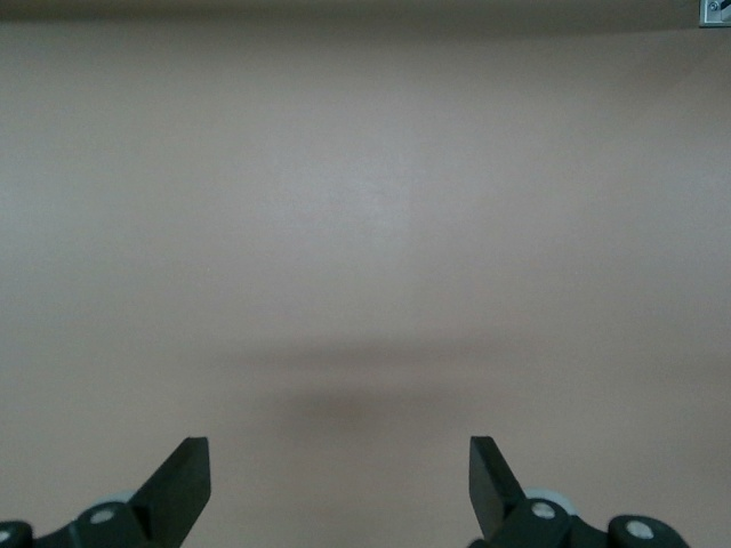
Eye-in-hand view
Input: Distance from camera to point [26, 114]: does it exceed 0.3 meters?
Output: yes
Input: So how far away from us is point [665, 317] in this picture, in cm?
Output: Roughly 58.5 centimeters from the viewpoint.
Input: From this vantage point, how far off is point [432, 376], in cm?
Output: Maybe 58.7 centimeters.
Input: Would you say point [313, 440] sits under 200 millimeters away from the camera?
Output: no
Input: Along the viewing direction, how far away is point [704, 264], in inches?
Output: About 22.9 inches from the camera.
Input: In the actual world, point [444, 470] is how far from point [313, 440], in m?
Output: I'd say 0.181 meters.
